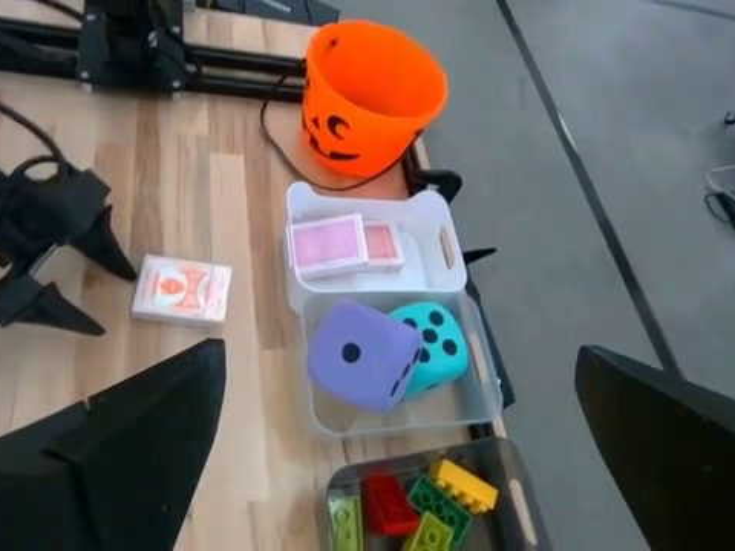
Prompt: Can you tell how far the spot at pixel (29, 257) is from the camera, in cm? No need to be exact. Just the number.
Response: 43

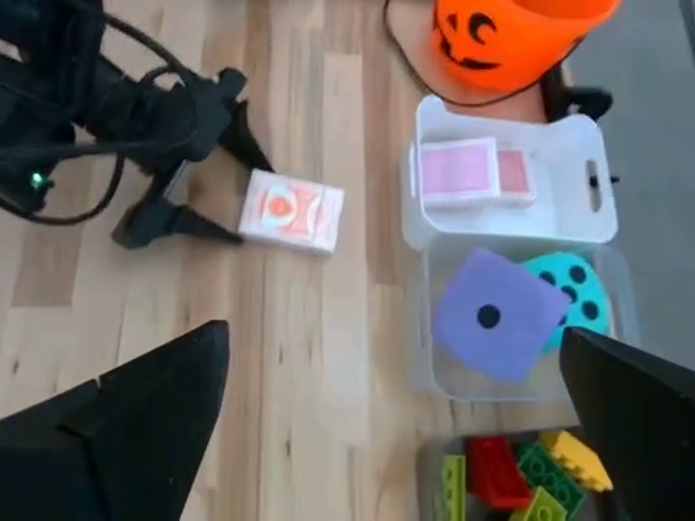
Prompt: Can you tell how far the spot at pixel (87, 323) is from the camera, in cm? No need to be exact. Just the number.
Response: 41

